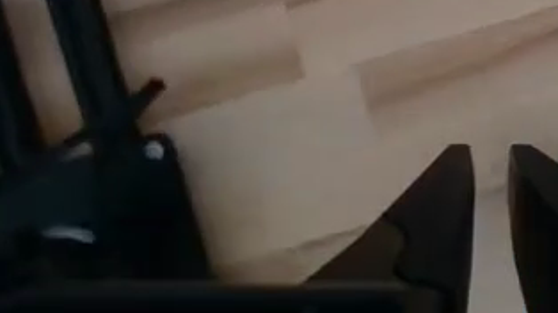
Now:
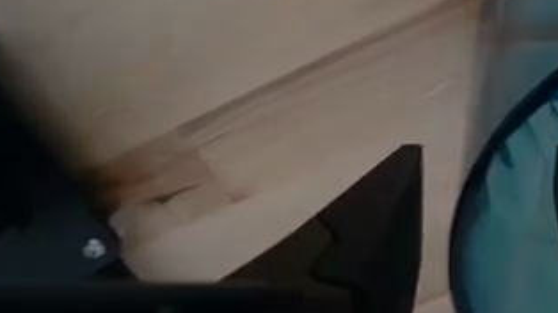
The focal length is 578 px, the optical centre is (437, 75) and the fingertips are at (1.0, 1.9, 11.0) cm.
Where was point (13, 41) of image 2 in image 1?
[193, 158]
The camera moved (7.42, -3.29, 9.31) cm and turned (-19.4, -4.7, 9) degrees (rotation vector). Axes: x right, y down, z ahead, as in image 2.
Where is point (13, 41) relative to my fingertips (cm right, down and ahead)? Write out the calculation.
Match in image 1: (193, 158)
Lens distortion: small
With the camera's turn undone = (193, 158) rotated by (19.4, 4.7, -9) degrees = (248, -6)
Disparity in x = 248 - 13 = 235 px
Pixels from centre = 248 - 437 = -189 px
Depth = (focal length × move right - pixels from centre × move ahead) / disparity = (578 × 7.42 - (-189) × 9.31) / 235 = (4288.76 - (-1759.59)) / 235 = 6048.35 / 235 = 25.7 cm
Right of the camera ≈ -19.1 cm
Down from the camera ≈ -1.5 cm
Offset = (right, down, depth) - fingertips = (-19.1, -1.5, 25.7) - (1.0, 1.9, 11.0) = (-20.1, -3.4, 14.7) cm
Is that point where the fingertips would close? no
